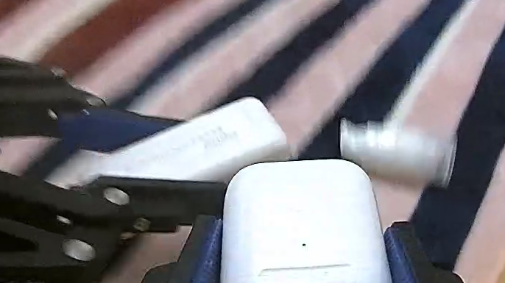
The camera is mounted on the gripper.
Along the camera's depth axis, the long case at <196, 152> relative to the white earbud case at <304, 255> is farther.
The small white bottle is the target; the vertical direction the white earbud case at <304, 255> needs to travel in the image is up.
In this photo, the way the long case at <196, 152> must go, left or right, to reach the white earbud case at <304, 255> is right.
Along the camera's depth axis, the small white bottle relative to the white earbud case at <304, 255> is farther.
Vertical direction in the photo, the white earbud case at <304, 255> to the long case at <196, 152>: up.
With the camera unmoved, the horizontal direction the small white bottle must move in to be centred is left.
